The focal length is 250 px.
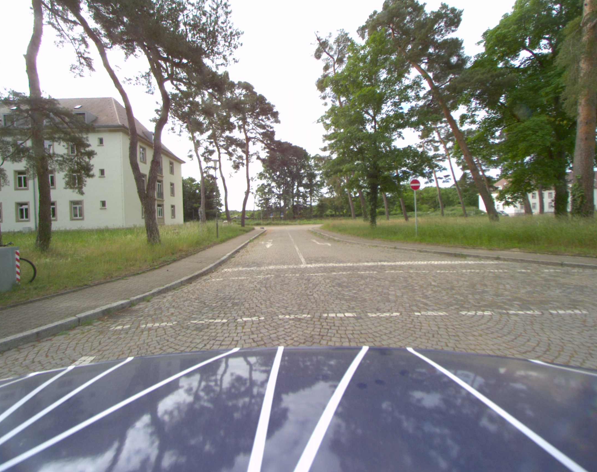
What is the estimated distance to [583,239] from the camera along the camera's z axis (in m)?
9.29

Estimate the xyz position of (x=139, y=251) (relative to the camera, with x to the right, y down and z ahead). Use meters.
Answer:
(-6.43, 0.64, 9.70)

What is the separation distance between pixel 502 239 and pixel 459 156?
1293 centimetres

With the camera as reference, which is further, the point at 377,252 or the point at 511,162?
the point at 511,162

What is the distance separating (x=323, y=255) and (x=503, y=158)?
16.5 metres

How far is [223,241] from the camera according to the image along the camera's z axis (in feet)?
54.2

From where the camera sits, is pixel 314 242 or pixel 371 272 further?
pixel 314 242

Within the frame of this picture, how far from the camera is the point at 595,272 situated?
759 cm

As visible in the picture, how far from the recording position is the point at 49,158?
23.3 feet

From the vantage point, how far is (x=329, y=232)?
86.8ft

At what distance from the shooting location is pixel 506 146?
18469 millimetres

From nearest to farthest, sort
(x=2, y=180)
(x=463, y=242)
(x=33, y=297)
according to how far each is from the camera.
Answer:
1. (x=33, y=297)
2. (x=2, y=180)
3. (x=463, y=242)

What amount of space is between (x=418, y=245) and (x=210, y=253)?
10288 millimetres

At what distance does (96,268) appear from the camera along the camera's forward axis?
7.88 meters

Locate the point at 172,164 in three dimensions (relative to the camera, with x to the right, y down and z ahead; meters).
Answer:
(-20.46, -11.59, 38.51)

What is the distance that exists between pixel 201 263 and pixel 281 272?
3.34m

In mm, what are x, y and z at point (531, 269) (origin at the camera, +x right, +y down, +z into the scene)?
(7164, 1013, 8380)

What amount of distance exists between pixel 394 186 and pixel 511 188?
937 cm

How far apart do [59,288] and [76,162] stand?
4.72 m

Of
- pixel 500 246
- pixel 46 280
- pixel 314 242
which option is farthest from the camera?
pixel 314 242

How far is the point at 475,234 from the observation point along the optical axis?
1146 centimetres

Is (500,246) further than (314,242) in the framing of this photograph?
No

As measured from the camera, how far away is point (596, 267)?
26.5 feet
